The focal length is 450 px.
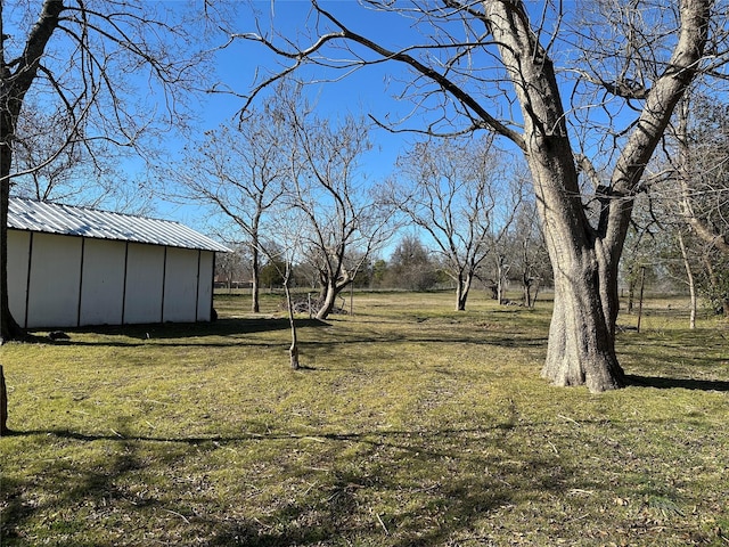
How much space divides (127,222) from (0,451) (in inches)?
457

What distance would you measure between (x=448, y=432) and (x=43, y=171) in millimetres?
18144

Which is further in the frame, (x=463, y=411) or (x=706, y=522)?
(x=463, y=411)

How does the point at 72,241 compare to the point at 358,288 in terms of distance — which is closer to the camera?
the point at 72,241

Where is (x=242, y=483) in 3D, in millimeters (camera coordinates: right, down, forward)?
(-782, 1342, 2883)

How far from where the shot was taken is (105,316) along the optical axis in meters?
11.7

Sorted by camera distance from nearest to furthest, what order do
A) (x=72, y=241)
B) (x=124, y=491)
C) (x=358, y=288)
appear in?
(x=124, y=491) → (x=72, y=241) → (x=358, y=288)

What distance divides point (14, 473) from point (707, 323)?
783 inches

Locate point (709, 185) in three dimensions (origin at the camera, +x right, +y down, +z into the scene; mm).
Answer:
(3092, -792, 4051)

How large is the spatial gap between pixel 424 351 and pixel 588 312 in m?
4.03

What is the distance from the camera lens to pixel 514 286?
47.0 metres

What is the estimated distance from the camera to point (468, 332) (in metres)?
13.4

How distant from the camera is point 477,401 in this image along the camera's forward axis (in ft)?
16.3

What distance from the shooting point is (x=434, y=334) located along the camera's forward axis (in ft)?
40.7

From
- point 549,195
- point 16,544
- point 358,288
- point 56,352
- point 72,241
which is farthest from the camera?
point 358,288

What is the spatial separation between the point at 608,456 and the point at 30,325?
11.7 metres

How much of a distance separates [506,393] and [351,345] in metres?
4.63

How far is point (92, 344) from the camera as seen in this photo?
8656 mm

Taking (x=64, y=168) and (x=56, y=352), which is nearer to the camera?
(x=56, y=352)

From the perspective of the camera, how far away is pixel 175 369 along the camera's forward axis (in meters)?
6.49

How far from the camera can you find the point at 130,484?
2.85 m

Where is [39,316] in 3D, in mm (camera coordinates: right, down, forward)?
(-7474, 982, 10375)

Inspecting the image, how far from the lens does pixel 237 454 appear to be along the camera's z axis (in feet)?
11.0
